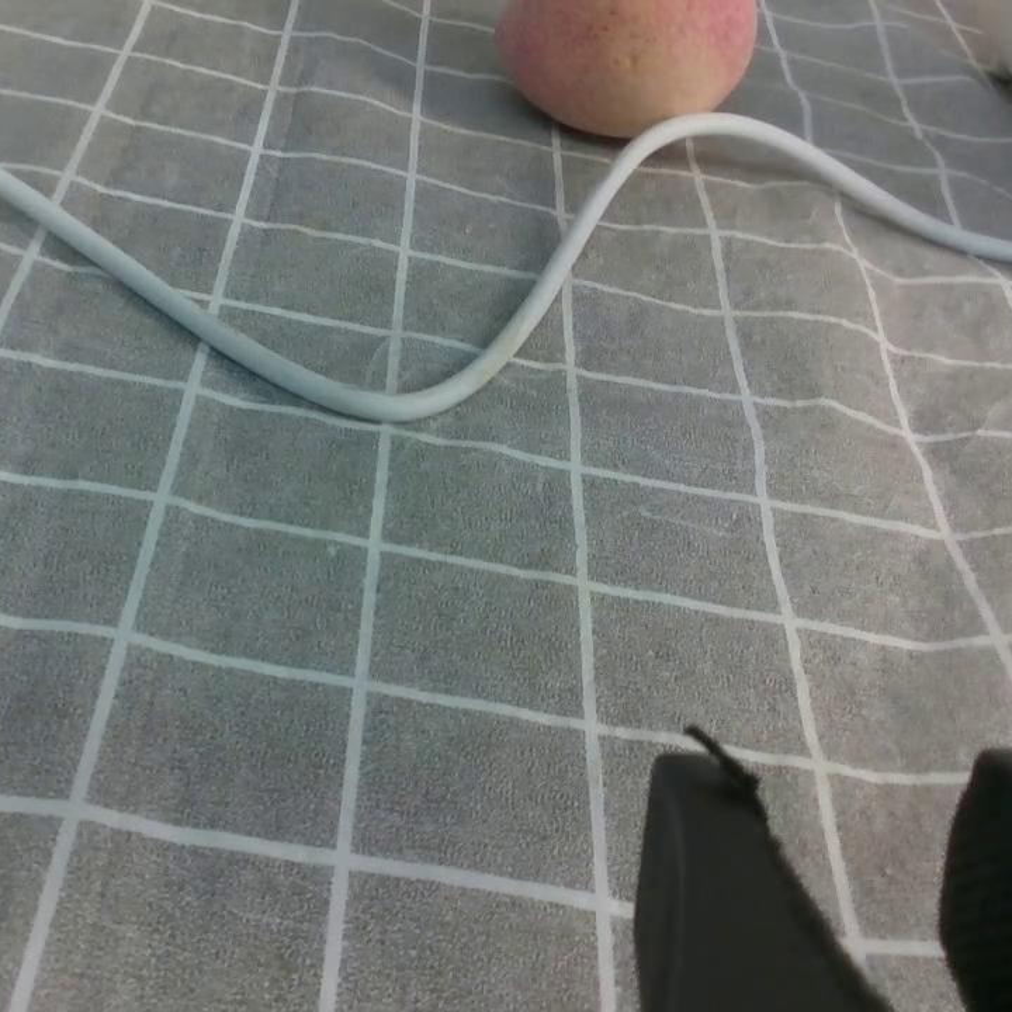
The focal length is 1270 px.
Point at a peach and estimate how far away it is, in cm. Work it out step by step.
Position in the image: (620, 65)
Opposite edges: (505, 68), (745, 68)
Size in the image = 745 - 505 = 240 px
Actual size ≈ 7.6 cm
Depth = focal length · actual size / size in the image = 1270 · 7.6 / 240 = 40.2 cm
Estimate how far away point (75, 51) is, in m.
0.396
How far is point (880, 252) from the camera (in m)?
0.406
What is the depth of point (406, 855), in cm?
22.7
